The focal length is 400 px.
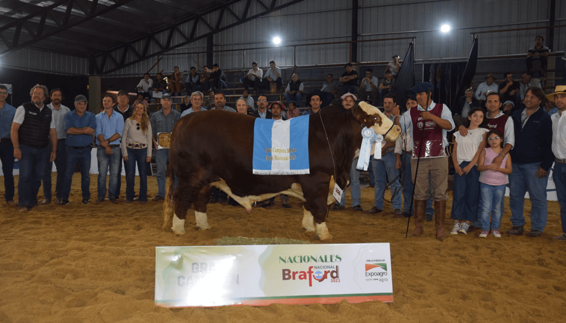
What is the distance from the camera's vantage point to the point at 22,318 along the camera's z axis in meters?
2.55

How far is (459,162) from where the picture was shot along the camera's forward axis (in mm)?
5297

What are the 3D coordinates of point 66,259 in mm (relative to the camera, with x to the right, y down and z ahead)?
(-2011, 912, 3727)

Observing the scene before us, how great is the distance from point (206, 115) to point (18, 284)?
247 centimetres

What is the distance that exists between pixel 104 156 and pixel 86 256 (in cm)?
355

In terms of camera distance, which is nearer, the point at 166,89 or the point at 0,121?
the point at 0,121

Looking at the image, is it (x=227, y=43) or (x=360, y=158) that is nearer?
(x=360, y=158)

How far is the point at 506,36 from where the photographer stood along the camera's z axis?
51.0 feet

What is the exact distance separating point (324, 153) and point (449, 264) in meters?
1.68

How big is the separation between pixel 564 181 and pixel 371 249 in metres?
3.66

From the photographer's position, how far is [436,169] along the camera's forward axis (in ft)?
15.9

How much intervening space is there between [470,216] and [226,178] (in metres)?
3.23

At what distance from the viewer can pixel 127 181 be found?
7.00 metres

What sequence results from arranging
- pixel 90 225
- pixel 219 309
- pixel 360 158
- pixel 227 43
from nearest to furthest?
pixel 219 309 < pixel 360 158 < pixel 90 225 < pixel 227 43

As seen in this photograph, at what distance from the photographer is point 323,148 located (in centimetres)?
447

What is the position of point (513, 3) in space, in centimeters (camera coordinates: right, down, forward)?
(884, -604, 1538)

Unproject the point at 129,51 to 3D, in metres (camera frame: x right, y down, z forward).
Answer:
(-8.04, -5.75, 21.06)

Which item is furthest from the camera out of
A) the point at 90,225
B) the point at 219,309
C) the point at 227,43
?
the point at 227,43

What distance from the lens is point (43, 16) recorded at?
14750mm

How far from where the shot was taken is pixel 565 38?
14.7 metres

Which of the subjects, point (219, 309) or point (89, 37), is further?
point (89, 37)

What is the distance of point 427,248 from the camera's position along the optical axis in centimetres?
440

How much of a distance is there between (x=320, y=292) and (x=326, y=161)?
192 centimetres
